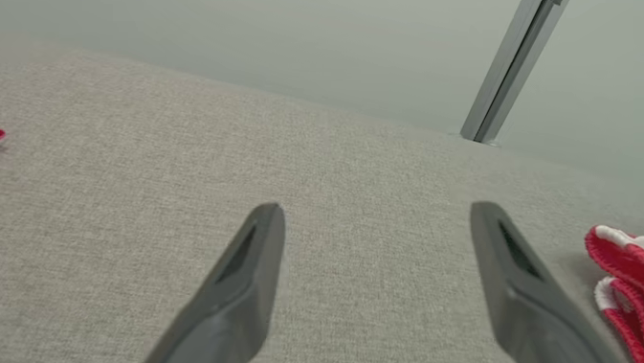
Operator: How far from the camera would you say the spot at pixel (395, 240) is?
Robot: 10.4 inches
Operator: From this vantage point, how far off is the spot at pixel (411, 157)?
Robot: 14.2 inches
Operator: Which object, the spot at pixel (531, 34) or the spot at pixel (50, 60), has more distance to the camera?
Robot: the spot at pixel (531, 34)
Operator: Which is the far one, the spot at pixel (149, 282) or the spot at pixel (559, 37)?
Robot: the spot at pixel (559, 37)
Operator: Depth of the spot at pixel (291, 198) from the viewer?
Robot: 10.9 inches
